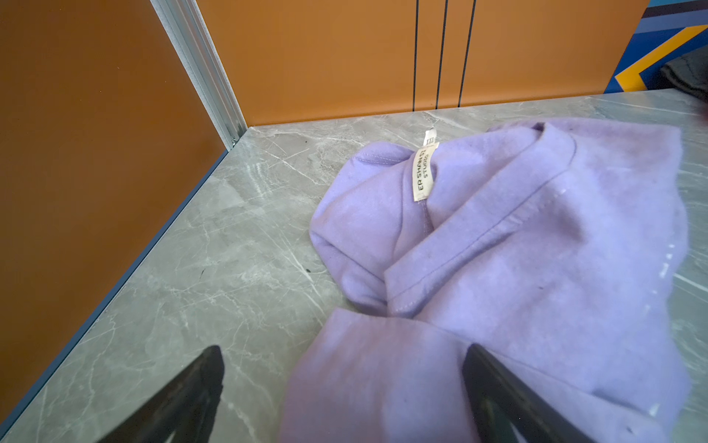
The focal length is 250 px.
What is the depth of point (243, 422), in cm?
14.9
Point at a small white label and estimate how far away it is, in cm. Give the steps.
Position in the image: (421, 160)
Endpoints: (419, 201), (427, 145)
Size in pixels = √((427 - 419)² + (201 - 145)²) = 57 px
Actual size ≈ 3.8 cm
Depth = focal length · actual size / size in pixels = 250 · 3.8 / 57 = 16.7 cm
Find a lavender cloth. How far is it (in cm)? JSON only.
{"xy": [532, 262], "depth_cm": 9.8}
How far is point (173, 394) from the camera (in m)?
0.068
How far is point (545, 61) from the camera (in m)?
0.360
